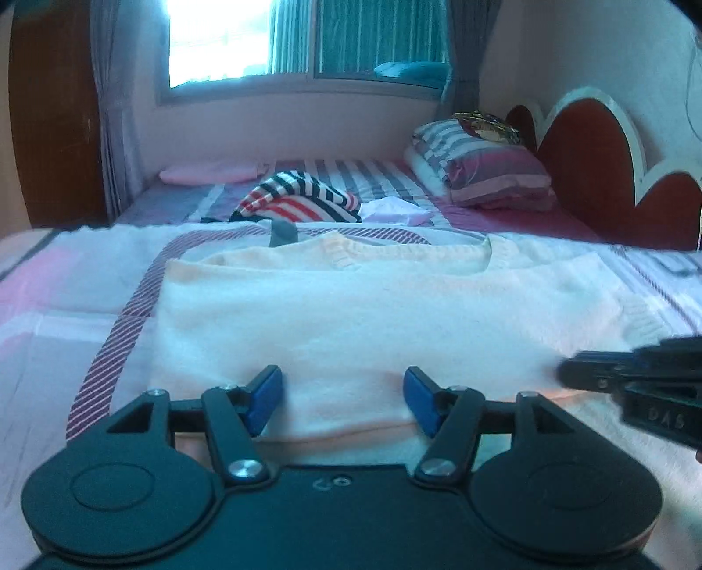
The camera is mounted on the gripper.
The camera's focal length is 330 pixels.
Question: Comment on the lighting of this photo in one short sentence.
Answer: Bright daylight from the window is overexposed, while the room has a cool, slightly hazy look.

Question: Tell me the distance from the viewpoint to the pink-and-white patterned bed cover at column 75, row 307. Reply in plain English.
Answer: From the lens, the pink-and-white patterned bed cover at column 75, row 307 is about 196 mm away.

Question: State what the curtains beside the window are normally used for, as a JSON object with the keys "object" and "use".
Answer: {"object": "curtains", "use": "blocking light and giving privacy at a window"}

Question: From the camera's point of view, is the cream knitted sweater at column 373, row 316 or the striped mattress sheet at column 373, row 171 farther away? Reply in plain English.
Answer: Of the striped mattress sheet at column 373, row 171 and the cream knitted sweater at column 373, row 316, the one sitting further away is the striped mattress sheet.

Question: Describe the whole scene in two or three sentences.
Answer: A folded cream garment lies on a patterned bedspread in front of a dark gripper with two blue-tipped fingers. Behind it is another bed area with striped bedding, pillows and a curved red-and-white headboard. A window with curtains is set in the back wall.

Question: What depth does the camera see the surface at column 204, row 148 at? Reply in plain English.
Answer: Looking through the camera, the surface at column 204, row 148 is about 1508 mm away.

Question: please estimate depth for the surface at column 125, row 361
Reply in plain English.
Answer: The distance between the lens and the surface at column 125, row 361 is 166 mm.

